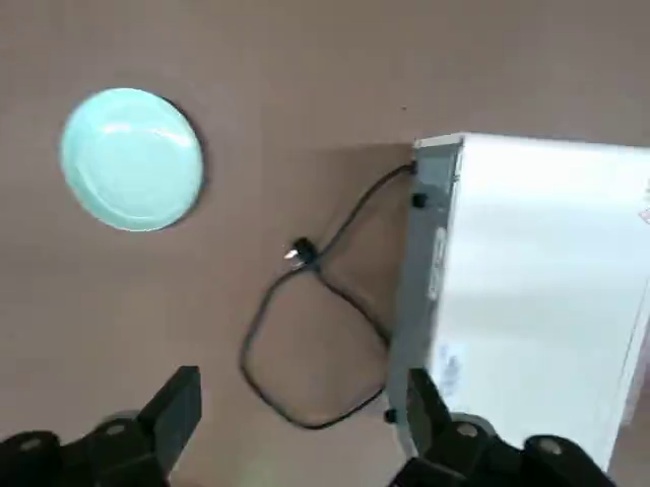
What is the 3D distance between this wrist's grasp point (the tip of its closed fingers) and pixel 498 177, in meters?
0.260

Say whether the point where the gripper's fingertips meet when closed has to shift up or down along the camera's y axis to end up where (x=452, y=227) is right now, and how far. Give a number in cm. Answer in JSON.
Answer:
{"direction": "up", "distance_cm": 6.9}

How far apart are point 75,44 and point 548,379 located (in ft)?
2.211

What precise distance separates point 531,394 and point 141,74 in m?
0.588

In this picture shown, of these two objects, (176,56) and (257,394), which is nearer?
(176,56)

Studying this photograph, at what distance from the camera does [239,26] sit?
49.5 centimetres

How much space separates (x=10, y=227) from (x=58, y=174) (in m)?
0.110

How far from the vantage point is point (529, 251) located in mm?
347

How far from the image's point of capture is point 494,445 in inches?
3.81

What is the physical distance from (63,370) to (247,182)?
1.364ft

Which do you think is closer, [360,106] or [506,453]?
[506,453]

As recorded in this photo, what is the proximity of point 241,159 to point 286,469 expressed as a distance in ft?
1.629

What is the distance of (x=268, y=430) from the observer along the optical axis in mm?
625

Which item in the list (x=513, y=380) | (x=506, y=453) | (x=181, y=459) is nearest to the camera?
(x=506, y=453)

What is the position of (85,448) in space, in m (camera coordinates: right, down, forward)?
(-0.059, 0.049, 0.095)

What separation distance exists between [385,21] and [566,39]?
0.756 feet

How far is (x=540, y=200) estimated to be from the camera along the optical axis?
0.337 m

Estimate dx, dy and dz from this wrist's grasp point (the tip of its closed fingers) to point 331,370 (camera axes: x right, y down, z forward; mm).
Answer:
(16, 135, 444)

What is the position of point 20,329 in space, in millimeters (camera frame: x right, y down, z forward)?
(-462, 121, 590)

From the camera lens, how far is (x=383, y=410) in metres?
0.614

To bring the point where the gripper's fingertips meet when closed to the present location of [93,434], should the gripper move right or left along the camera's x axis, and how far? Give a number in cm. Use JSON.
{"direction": "left", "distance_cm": 5.1}

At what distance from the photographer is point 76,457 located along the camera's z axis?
9.7 cm

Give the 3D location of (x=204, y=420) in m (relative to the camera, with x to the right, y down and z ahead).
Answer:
(-0.194, 0.273, 0.623)

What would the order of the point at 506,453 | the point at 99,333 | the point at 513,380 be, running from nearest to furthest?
the point at 506,453, the point at 513,380, the point at 99,333

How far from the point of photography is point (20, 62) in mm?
506

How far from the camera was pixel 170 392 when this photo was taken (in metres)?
0.121
